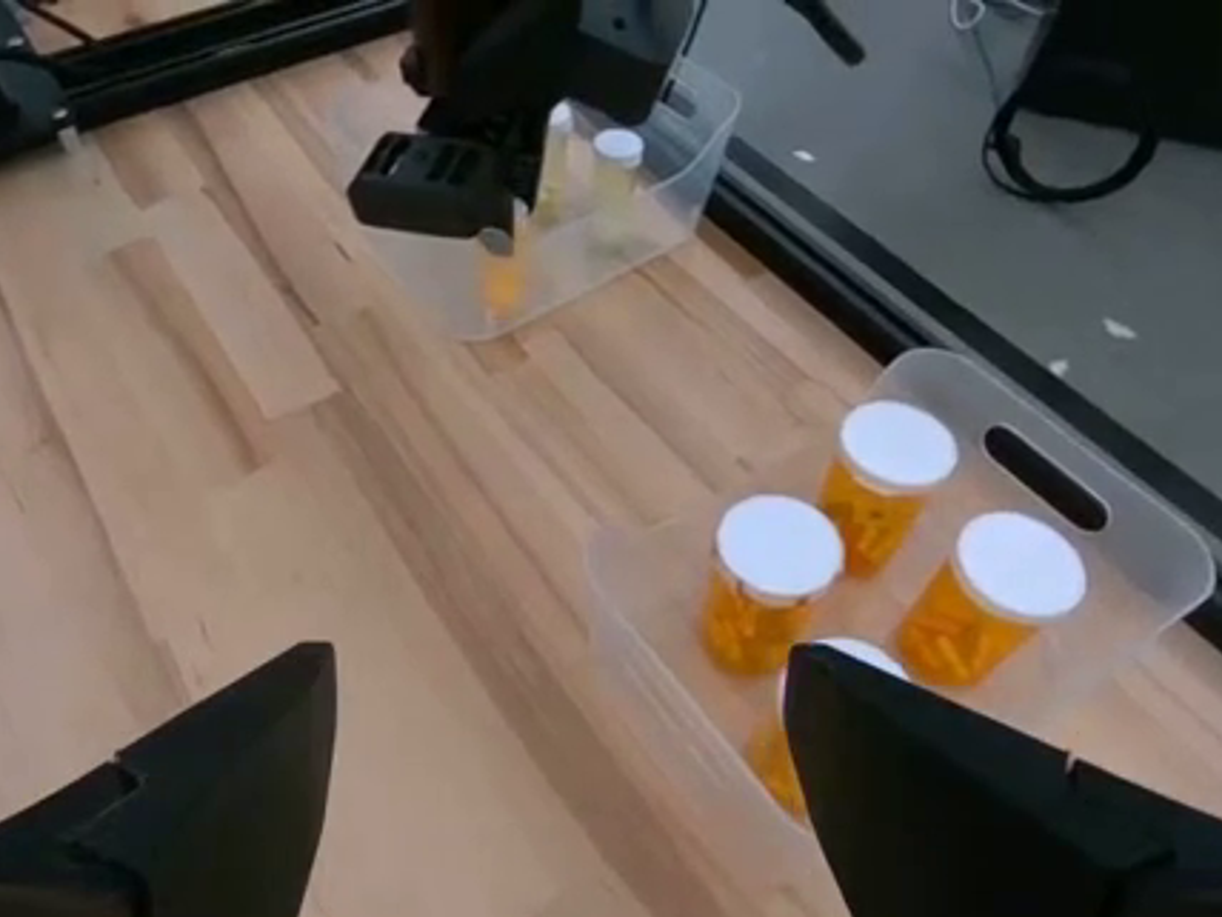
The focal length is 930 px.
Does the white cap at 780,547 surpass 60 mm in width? No
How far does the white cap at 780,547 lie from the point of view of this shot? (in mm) 336 mm
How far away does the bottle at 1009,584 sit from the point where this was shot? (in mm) 332 mm
